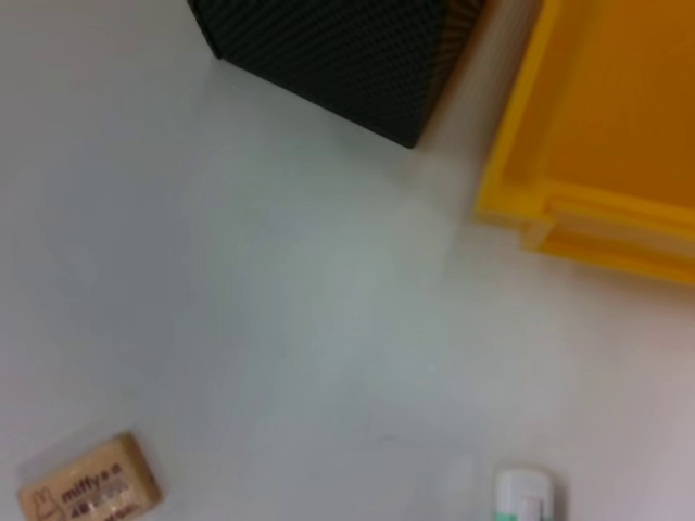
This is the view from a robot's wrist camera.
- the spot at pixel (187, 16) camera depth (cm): 21.3
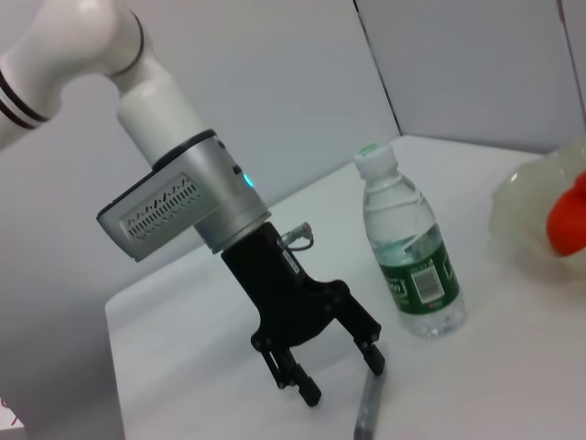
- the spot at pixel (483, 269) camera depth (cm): 55.7
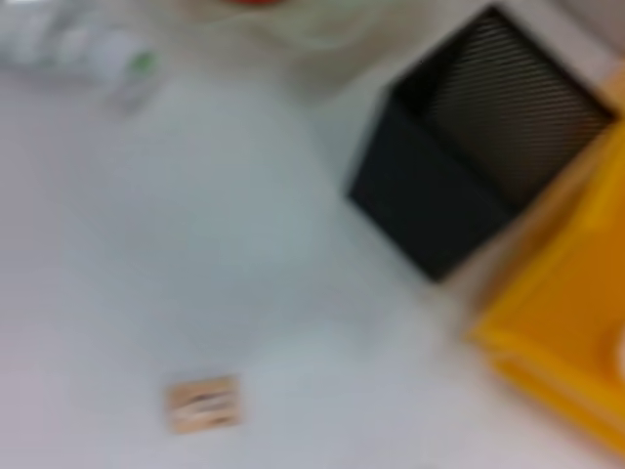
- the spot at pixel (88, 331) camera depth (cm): 29.2
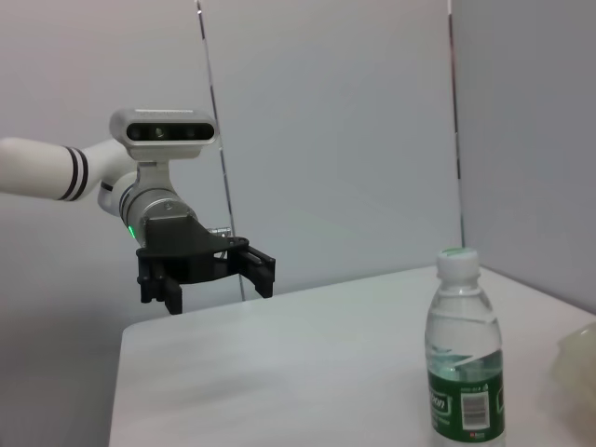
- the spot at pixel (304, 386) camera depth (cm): 62.8
